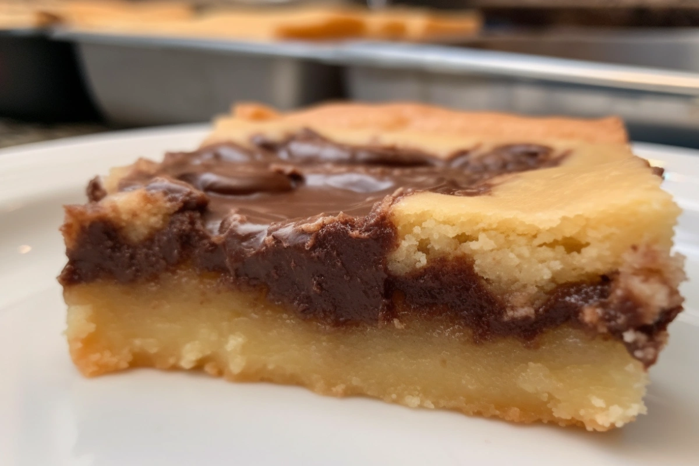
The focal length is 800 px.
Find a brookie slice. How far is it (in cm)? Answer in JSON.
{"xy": [387, 259], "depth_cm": 8.9}
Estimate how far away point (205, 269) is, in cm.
9.4
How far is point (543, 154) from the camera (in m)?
0.11
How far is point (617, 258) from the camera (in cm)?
8.2
